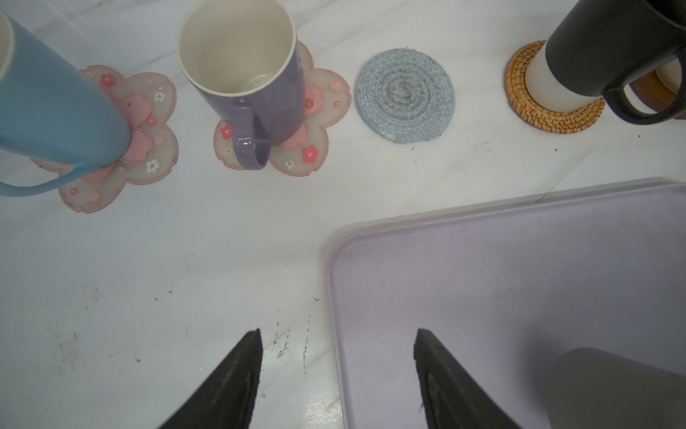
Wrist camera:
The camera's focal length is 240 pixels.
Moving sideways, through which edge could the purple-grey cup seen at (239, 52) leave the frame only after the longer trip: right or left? Right.
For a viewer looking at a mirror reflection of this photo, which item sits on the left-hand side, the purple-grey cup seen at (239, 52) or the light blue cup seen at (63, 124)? The purple-grey cup.
